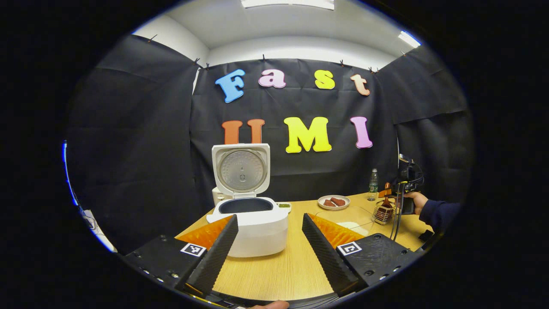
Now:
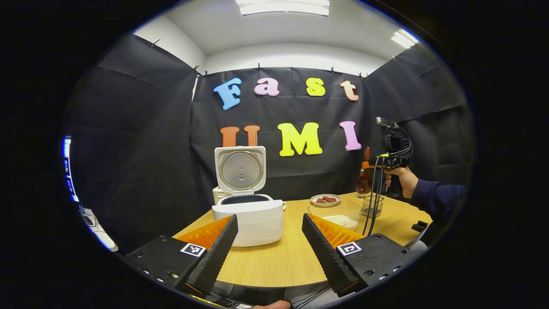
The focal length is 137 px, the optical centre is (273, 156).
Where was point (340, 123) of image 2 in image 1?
[351, 119]
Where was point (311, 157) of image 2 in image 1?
[319, 154]
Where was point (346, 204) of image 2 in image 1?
[356, 208]
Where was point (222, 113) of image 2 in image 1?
[224, 106]
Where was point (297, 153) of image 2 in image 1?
[305, 150]
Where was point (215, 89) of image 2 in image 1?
[217, 81]
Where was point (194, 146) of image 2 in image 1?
[194, 142]
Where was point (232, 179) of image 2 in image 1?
[232, 180]
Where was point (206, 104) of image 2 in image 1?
[208, 97]
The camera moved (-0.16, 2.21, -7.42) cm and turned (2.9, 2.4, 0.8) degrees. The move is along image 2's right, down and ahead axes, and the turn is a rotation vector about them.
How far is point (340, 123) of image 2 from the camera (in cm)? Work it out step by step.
Same point in image 1: (351, 119)
Lens distortion: too large to triangulate
Depth ≈ 101.7 cm
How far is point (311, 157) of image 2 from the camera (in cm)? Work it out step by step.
Same point in image 1: (319, 154)
Lens distortion: small
Without the rotation = (319, 154) rotated by (-2.9, -2.4, -0.8) degrees = (313, 160)
Parallax in y = 160 − 157 = 3 px, too small to triangulate
Depth ≈ 102.2 cm
